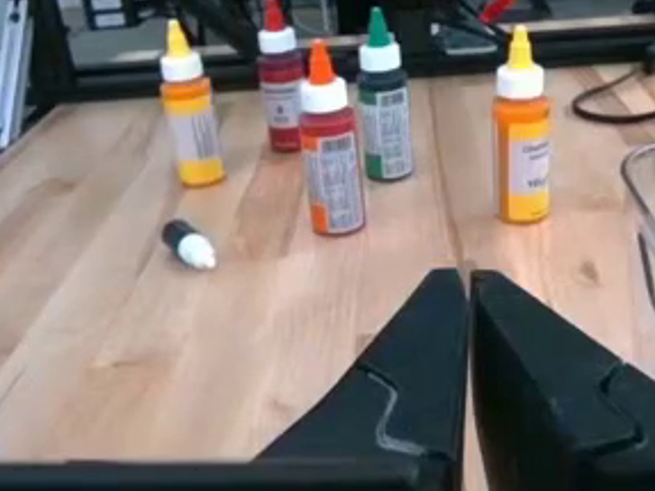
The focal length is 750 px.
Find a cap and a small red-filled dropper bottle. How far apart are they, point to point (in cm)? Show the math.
Cap: pixel (519, 74), depth: about 43.1 cm
Small red-filled dropper bottle: pixel (281, 60), depth: about 56.6 cm
Gap in the image plane: about 16.3 cm
Depth gap = 56.6 - 43.1 = 13.5 cm
Straight-line distance = sqrt(gap in the image plane^2 + depth gap^2) = sqrt(16.3^2 + 13.5^2) = 21.2 cm
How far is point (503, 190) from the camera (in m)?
0.461
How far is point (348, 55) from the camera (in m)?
0.755
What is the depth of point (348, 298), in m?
0.407
